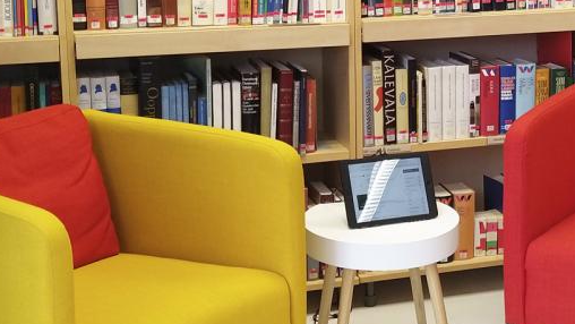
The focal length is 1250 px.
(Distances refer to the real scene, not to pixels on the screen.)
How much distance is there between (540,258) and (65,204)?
3.69 ft

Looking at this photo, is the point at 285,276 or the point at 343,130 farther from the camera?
the point at 343,130

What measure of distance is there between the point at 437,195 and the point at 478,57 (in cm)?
53

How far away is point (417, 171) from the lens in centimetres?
315

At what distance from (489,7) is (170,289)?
153cm

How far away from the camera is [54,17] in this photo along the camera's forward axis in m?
3.41

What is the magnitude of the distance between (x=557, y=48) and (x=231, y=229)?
154cm

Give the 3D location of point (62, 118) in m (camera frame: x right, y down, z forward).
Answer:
(-0.52, -0.10, 3.00)

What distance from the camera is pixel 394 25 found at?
3645 mm

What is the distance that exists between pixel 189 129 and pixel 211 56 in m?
0.92

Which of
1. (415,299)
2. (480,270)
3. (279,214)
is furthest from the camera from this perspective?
(480,270)

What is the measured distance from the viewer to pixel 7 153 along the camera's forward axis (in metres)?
2.84

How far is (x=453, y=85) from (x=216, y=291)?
1.34 meters

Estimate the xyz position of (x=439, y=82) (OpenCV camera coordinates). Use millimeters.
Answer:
(461, -243, 3770)

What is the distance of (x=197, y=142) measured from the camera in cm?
290

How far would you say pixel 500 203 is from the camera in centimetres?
402

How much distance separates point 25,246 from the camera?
229 cm

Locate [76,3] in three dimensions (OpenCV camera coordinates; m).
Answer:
(-0.56, -0.42, 3.43)

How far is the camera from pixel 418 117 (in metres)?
3.77

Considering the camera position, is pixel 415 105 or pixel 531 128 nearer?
pixel 531 128

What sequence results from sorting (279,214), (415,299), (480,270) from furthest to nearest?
(480,270), (415,299), (279,214)

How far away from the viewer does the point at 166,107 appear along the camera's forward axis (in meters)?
3.57

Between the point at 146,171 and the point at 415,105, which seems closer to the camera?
the point at 146,171
